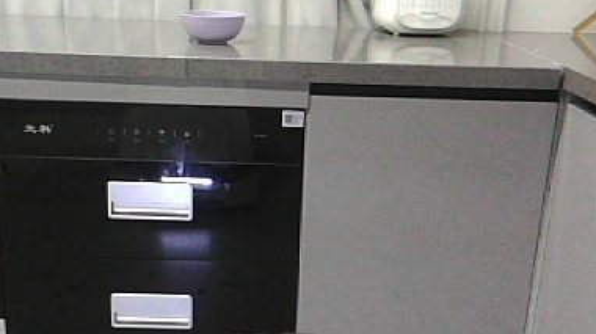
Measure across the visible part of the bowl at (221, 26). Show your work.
True span ≈ 11.3 cm
Opposite edges: (185, 26), (242, 26)
Apparent span = 242 - 185 = 57 px
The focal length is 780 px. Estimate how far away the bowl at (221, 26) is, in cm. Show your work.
Distance = focal length * true span / apparent span = 780 * 11.3 / 57 = 154.6 cm
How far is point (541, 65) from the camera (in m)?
1.441
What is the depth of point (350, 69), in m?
1.412
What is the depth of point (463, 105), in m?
1.439
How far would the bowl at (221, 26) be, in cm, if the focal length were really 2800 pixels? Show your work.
Distance = focal length * true span / apparent span = 2800 * 11.3 / 57 = 555.1 cm
